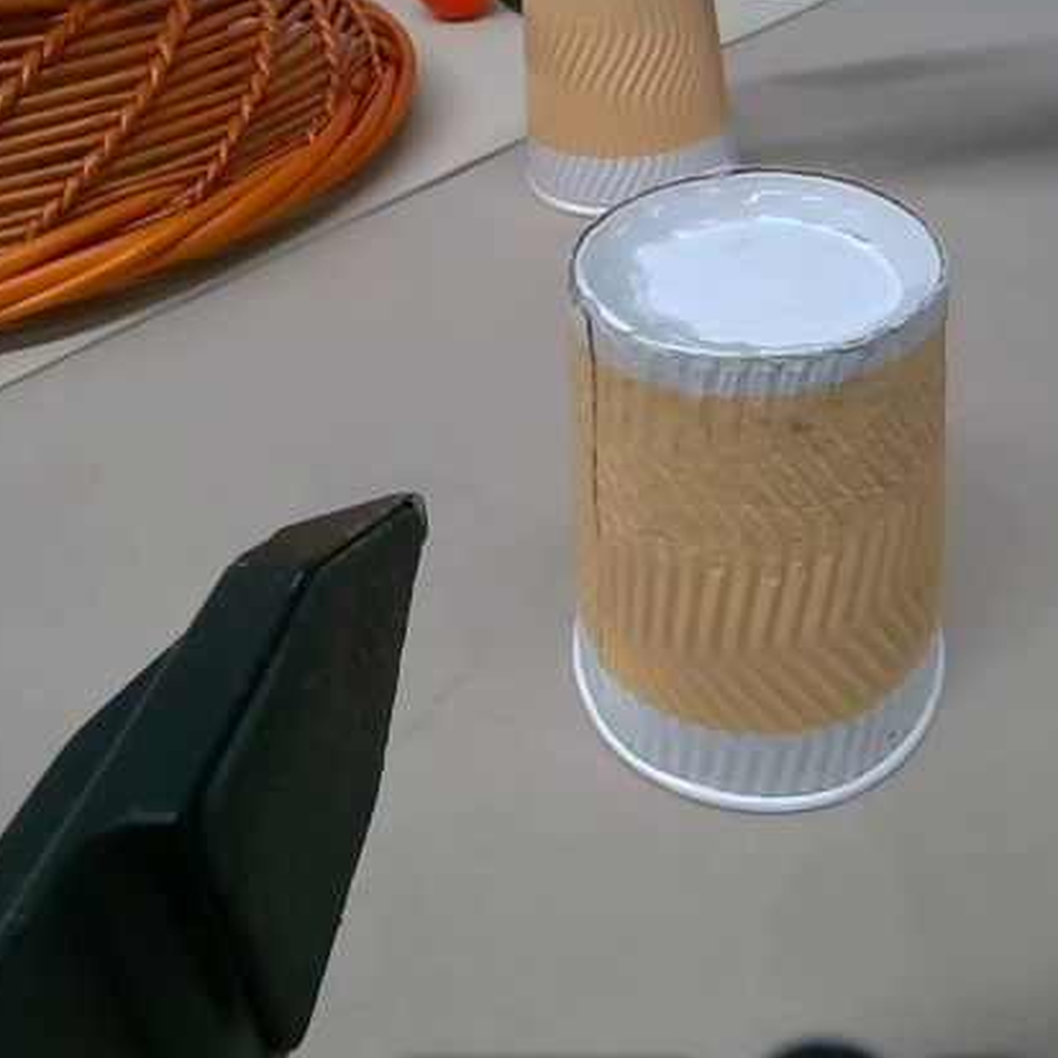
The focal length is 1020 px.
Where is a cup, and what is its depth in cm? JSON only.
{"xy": [762, 308], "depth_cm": 14.7}
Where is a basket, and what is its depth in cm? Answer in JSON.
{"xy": [111, 78], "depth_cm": 28.9}
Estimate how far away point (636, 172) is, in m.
0.33
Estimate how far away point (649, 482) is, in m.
0.15
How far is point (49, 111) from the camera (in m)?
0.28
